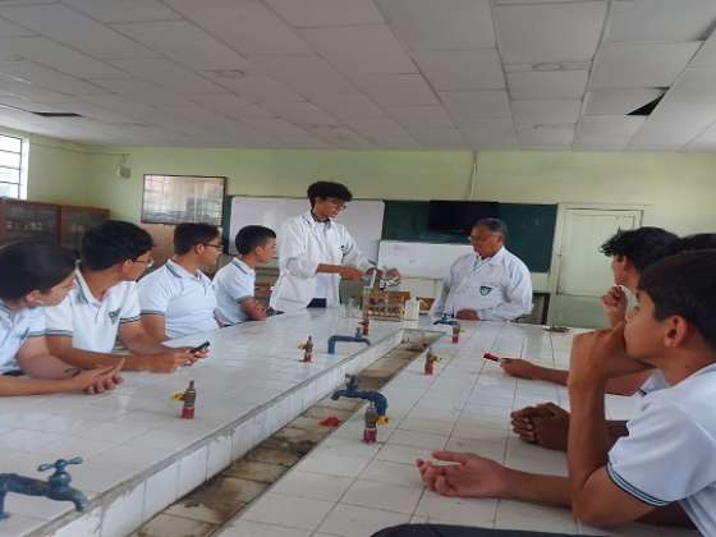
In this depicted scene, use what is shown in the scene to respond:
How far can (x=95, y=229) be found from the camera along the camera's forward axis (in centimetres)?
229

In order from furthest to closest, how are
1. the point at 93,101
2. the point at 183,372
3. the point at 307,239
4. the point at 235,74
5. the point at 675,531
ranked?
the point at 93,101 > the point at 235,74 > the point at 307,239 > the point at 183,372 > the point at 675,531

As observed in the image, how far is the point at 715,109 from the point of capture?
5450 millimetres

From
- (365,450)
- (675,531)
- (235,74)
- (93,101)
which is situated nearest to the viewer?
(675,531)

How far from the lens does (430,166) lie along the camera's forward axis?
8631mm

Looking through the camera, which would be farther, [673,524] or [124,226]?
[124,226]

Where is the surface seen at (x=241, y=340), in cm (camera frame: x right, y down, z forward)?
(-52, 32, 273)

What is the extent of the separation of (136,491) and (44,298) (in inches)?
35.4

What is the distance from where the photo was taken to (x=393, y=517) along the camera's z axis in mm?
1115

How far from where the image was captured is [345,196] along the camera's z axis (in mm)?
4099

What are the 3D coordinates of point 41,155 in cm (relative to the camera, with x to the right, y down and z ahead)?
(-485, -174, 923)

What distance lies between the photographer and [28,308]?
187 centimetres

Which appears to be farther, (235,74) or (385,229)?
(385,229)

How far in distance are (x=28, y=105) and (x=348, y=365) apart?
19.7ft

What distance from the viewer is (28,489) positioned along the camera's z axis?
940 millimetres

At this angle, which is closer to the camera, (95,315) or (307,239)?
(95,315)

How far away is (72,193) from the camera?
32.5ft

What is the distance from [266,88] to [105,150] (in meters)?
5.68

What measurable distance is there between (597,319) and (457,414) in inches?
276

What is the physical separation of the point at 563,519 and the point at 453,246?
7482 millimetres

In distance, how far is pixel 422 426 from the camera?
1.67 meters

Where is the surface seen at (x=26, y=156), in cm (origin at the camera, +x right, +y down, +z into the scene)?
(-496, -167, 899)

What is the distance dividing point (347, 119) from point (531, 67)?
8.35ft
